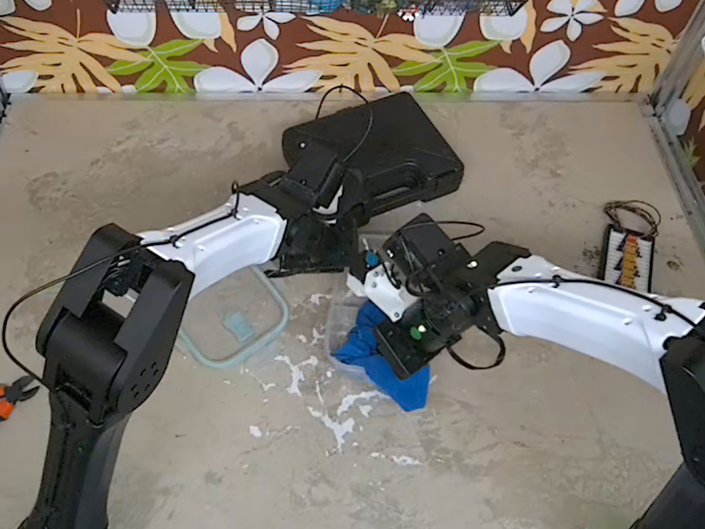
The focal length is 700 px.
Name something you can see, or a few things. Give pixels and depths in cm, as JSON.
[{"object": "black plastic tool case", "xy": [369, 156], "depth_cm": 106.1}]
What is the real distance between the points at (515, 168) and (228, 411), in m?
0.59
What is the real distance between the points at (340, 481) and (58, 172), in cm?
64.4
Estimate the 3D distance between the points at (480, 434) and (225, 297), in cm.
37.9
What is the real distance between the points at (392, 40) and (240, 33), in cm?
25.6
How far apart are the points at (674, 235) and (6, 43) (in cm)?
111.4
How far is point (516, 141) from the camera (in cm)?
116.9
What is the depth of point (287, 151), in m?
1.12
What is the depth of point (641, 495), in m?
0.82
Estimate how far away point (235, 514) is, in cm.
81.2
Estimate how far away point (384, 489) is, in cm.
82.9
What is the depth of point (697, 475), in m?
0.50
